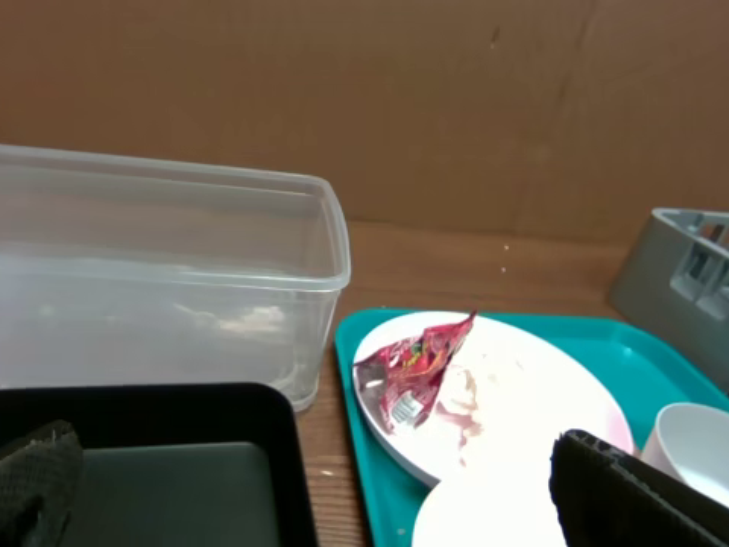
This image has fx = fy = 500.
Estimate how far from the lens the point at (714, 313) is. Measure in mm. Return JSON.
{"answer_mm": 448}
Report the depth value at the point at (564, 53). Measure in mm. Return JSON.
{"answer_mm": 567}
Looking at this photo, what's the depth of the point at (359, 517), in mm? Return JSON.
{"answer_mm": 272}
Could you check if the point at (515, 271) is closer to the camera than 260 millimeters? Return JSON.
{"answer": false}
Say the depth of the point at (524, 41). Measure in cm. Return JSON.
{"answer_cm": 55.3}
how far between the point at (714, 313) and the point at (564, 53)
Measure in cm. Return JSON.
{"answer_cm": 31.2}
